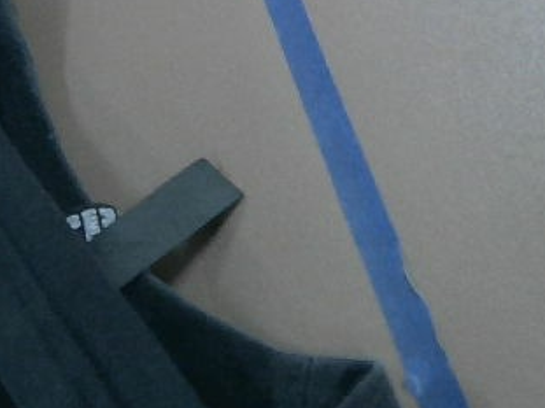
distance camera the blank black loop tag at pixel <170, 223>
Report lengths in cm. Answer in JSON. -> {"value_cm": 20.9}
distance camera the surface at <379, 42>
Report lengths in cm. Answer in JSON. -> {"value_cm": 21.5}
distance camera the surface at <74, 39>
Report lengths in cm. Answer in JSON. -> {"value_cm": 24.8}
distance camera the surface at <191, 97>
Report lengths in cm. Answer in JSON. -> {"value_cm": 22.7}
distance camera the surface at <44, 109>
Report lengths in cm. Answer in JSON. -> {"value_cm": 23.8}
distance camera the surface at <421, 370>
Report lengths in cm. Answer in JSON. -> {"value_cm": 18.0}
